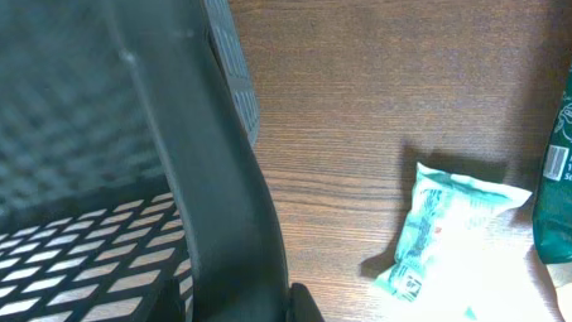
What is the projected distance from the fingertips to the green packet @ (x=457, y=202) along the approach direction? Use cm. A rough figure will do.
19 cm
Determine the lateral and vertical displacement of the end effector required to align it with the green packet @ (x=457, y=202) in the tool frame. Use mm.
165 mm to the right and 90 mm down
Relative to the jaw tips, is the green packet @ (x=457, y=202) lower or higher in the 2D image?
higher
